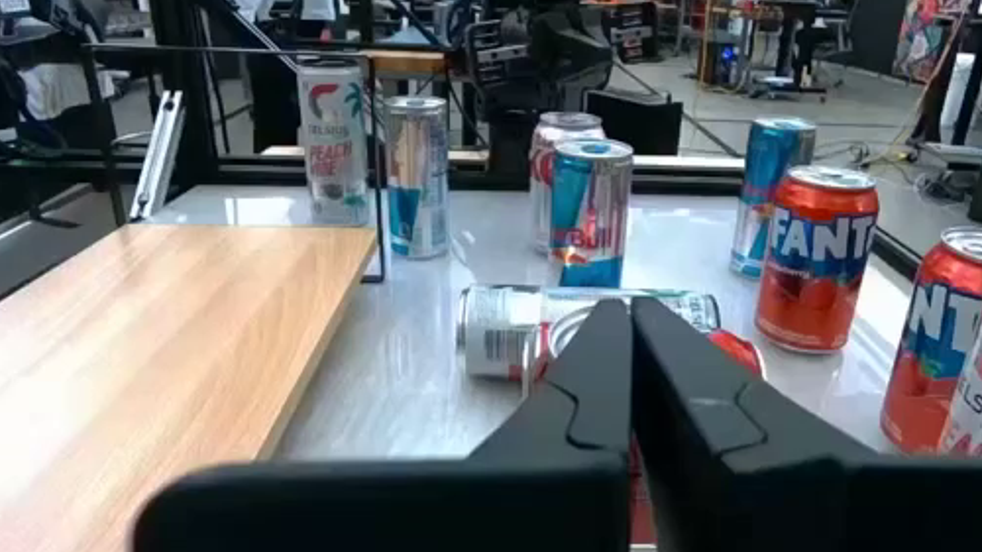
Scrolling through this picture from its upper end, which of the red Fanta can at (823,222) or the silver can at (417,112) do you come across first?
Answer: The silver can
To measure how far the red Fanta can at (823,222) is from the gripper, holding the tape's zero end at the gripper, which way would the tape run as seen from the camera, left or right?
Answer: Right
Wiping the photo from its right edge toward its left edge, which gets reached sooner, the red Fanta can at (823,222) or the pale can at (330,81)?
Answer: The red Fanta can
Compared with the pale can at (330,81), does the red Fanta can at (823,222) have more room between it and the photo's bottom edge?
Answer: No
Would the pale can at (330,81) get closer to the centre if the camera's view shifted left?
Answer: Yes
